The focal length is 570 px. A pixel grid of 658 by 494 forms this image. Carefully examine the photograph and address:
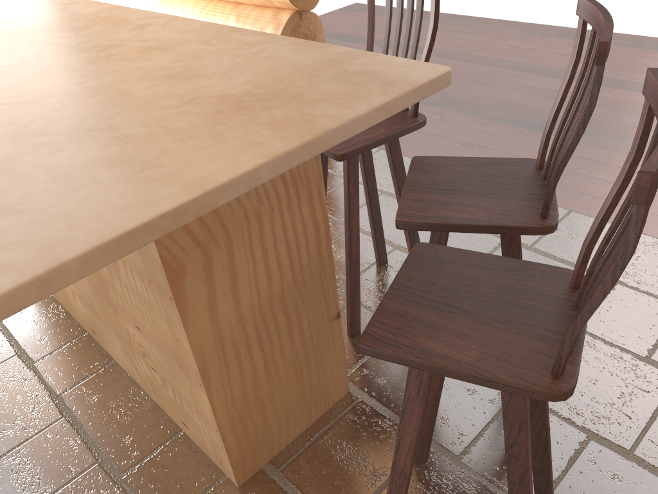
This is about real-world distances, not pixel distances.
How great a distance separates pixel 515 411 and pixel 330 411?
3.34 feet

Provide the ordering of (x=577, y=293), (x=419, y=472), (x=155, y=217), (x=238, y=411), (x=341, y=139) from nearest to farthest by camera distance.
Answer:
(x=155, y=217)
(x=341, y=139)
(x=577, y=293)
(x=238, y=411)
(x=419, y=472)

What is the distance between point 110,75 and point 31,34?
784mm

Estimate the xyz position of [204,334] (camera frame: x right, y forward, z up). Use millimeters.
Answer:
(-336, 1539, -235)

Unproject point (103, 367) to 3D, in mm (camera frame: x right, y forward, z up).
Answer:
(-960, 2423, -512)

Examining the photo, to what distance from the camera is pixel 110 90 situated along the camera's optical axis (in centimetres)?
145

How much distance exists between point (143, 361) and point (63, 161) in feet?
3.62

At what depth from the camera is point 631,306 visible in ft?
7.84

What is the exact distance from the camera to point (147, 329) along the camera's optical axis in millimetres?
1768

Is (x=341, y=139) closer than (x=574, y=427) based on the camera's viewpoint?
Yes

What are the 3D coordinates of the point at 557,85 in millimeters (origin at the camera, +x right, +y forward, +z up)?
(1774, 4426, 1250)

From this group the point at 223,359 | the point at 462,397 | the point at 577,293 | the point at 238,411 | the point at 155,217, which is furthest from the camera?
the point at 462,397

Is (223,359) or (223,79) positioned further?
(223,359)

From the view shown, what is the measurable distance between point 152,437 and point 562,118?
5.73 ft

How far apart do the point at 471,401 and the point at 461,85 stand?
3219 mm

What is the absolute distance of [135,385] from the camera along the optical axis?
2.32 metres

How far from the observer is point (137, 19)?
2.09 meters

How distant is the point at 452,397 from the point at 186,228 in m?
1.24

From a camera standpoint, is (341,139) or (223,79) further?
(223,79)

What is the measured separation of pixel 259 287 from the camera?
1.62 meters

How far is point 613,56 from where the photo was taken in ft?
15.8

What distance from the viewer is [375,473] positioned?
1886 millimetres

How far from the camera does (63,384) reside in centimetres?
237
